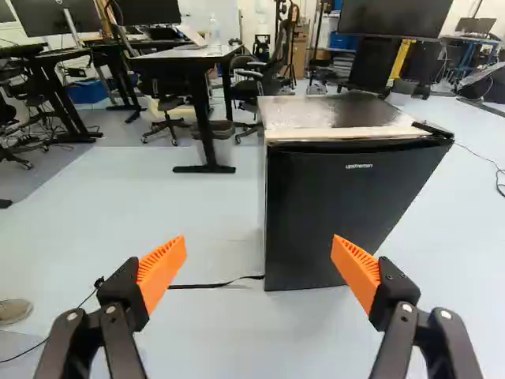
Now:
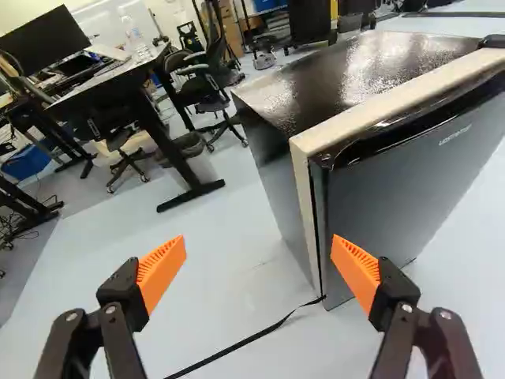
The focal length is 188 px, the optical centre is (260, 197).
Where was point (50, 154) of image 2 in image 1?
[108, 92]
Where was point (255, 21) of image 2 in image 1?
[324, 54]
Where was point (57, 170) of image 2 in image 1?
[108, 108]
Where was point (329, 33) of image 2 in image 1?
[382, 88]
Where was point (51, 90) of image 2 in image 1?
[135, 44]
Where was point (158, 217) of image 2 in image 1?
[171, 176]
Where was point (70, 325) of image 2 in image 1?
on the gripper
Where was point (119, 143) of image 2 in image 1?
[168, 107]
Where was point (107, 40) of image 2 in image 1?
[194, 24]
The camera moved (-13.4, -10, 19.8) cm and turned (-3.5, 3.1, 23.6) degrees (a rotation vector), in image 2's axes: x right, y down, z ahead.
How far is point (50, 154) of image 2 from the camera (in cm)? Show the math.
Same point in image 1: (108, 92)
Lens distortion: too large to triangulate
Estimated depth ≈ 268.6 cm
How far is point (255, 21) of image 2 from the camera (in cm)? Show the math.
Same point in image 1: (324, 54)
Lens distortion: small
With the camera's turn undone = (324, 54) rotated by (3.5, -3.1, -23.6) degrees = (249, 24)
Shift in x = 249 - 255 = -6 px, too small to triangulate
Estimated depth ≈ 398.0 cm
